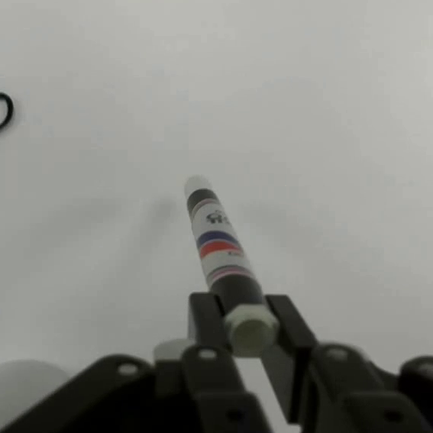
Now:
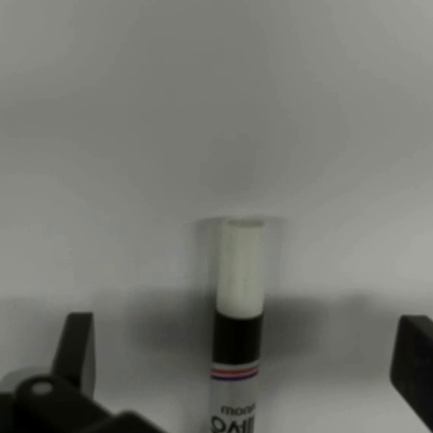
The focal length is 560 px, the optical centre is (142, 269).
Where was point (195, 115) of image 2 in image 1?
out of view
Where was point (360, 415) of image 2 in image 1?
[229, 94]
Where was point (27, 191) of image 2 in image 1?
out of view
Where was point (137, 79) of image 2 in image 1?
out of view
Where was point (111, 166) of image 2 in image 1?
out of view
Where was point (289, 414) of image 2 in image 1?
[185, 87]
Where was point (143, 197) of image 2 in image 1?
out of view
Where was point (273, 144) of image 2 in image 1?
out of view
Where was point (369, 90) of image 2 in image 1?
out of view
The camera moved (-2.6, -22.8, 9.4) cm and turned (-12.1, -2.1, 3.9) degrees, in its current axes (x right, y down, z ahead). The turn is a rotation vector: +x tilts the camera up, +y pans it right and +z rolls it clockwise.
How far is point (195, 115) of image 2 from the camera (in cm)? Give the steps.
Match in image 1: out of view, so can't triangulate
Depth ~ 16.3 cm
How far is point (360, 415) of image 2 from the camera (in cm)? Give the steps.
Match in image 1: (229, 94)
Lens distortion: small
Without the rotation = (229, 94) rotated by (12.1, 2.1, -3.9) degrees = (242, -56)
Disparity in y = -56 - 415 = -471 px
Pixels from centre = -56 - 269 = -325 px
Depth = (focal length * move down - pixels from centre * move ahead) / disparity = (560 * (-22.8) - (-325) * 9.4) / (-471) = (-12768 - (-3055)) / (-471) = -9713 / (-471) = 20.6 cm
